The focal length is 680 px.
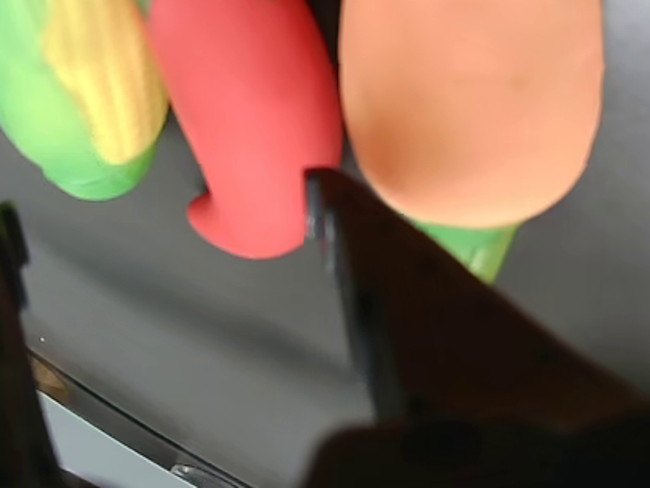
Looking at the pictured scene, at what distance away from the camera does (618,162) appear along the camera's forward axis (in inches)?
5.97

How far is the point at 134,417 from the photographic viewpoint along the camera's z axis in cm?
48.5

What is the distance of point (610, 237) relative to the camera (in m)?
0.171

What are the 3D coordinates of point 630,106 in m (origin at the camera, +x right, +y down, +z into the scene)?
(0.069, -0.031, 0.138)

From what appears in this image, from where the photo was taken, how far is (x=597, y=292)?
190 millimetres

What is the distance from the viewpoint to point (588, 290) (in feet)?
0.625

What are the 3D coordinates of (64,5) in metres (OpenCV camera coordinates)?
(-0.057, -0.052, 0.131)

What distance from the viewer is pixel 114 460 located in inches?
18.67

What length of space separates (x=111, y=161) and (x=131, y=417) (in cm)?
36.5

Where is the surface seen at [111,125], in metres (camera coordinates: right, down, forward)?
(-0.052, -0.029, 0.157)

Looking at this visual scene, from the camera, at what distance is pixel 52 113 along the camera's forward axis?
153 millimetres

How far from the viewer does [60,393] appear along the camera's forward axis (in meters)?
0.467

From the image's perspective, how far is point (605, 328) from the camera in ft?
0.657
